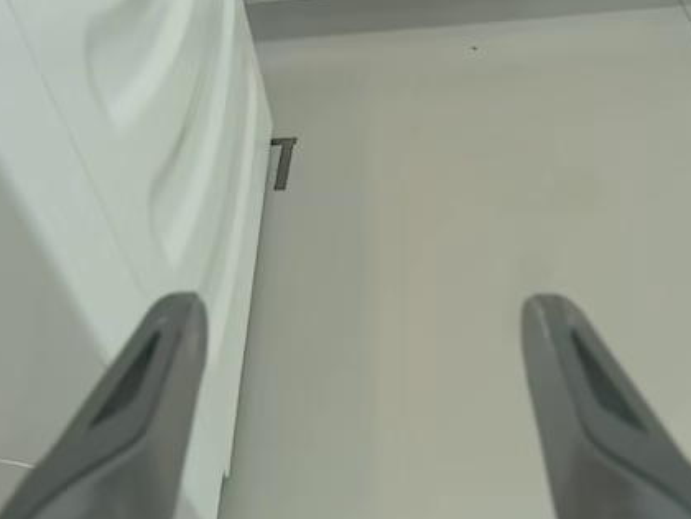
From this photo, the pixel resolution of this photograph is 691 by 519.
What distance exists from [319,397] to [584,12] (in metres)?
0.546

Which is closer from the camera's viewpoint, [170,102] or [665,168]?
[170,102]

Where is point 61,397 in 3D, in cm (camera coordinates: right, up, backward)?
(-12.7, -6.3, -36.3)

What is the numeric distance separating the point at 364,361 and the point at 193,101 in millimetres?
219

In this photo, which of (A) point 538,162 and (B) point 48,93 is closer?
(B) point 48,93

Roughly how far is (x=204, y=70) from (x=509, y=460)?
1.045ft

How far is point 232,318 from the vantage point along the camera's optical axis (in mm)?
556

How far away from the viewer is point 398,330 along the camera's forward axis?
0.594 metres

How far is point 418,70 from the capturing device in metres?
0.826

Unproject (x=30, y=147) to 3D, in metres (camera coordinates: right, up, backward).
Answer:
(-0.111, 0.040, -0.282)

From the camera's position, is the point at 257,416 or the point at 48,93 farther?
the point at 257,416

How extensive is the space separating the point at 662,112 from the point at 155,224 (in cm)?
51.9

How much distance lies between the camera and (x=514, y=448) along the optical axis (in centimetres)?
51.5

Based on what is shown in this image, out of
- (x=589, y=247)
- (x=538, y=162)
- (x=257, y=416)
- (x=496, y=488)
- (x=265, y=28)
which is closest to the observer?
(x=496, y=488)

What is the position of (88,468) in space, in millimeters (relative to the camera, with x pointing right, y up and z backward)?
(-24, -19, -75)

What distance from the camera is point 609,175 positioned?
2.244 ft

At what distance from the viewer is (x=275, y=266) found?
25.80 inches

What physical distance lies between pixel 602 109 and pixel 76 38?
0.549m

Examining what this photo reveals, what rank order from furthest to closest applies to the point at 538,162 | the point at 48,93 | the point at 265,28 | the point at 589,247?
the point at 265,28 > the point at 538,162 > the point at 589,247 > the point at 48,93

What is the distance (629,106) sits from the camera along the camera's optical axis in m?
0.745

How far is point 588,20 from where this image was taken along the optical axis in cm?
84.8

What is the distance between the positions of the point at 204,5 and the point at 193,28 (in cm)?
4.8

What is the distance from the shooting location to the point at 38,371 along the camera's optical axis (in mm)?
347
